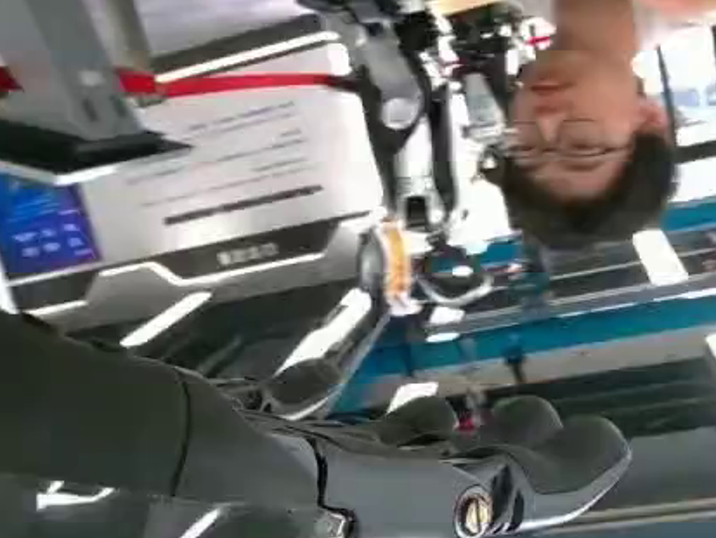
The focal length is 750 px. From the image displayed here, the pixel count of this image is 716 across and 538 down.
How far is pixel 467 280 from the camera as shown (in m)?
2.36

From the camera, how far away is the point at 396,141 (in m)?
1.99

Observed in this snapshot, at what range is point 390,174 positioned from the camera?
2.03 metres

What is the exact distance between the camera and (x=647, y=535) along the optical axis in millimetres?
2430

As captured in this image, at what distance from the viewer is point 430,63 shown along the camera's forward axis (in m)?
2.05
